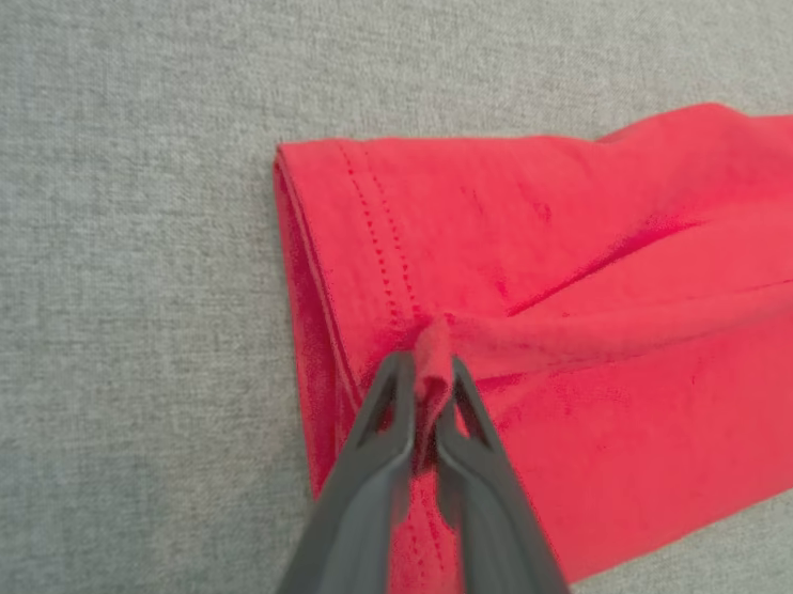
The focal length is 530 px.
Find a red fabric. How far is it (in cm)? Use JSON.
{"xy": [651, 272], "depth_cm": 16.2}
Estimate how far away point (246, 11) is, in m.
0.132
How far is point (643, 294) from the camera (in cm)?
16.0
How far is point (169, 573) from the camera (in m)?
0.112
